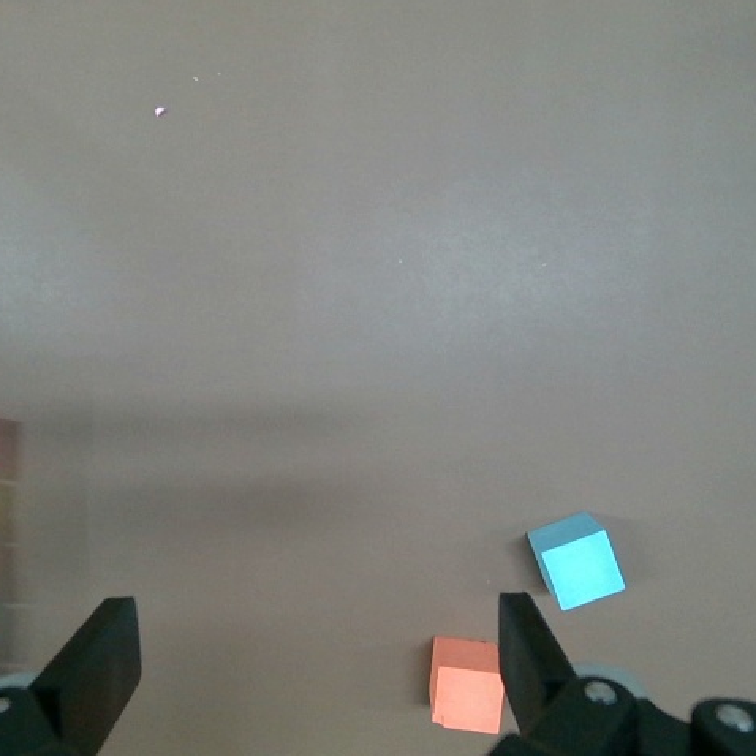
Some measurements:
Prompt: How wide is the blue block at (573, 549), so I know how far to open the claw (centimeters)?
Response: Around 6.6 cm, I'd say.

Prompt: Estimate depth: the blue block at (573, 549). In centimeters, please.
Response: 55.2 cm, roughly.

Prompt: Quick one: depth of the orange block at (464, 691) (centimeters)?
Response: Close to 56.4 cm.

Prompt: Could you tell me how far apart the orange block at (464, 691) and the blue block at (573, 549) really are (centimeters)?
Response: Looks like 16.7 cm.

